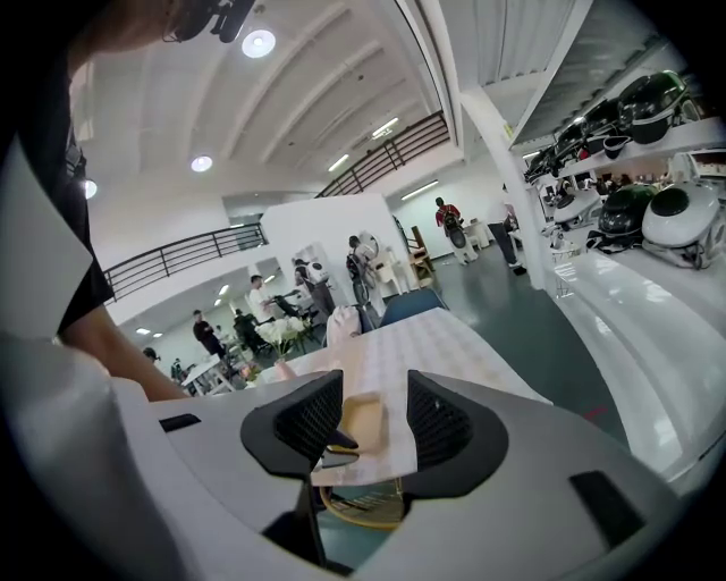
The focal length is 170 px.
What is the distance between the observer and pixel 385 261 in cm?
318.2

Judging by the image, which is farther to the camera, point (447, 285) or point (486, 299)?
point (447, 285)

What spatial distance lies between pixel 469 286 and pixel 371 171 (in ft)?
13.287

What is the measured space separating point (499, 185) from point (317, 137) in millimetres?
6409

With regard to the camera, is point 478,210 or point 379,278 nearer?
point 379,278

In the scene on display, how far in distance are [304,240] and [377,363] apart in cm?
426.8

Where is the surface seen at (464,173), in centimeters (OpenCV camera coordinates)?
(273.0, -328.5, 394.1)

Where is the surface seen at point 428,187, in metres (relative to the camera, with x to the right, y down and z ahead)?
(1.799, -3.031, 4.556)

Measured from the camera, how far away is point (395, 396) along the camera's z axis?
415 mm

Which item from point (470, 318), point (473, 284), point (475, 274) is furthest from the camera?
point (475, 274)

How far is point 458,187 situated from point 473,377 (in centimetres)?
546.3

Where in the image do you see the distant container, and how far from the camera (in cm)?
[365, 412], 38.9 cm

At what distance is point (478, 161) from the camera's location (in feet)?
11.937

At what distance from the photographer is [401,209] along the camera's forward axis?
5.171 meters

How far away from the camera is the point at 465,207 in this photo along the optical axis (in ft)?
14.095

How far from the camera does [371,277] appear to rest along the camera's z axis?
284.8cm

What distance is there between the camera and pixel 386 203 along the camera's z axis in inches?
117.98

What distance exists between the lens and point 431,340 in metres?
0.584
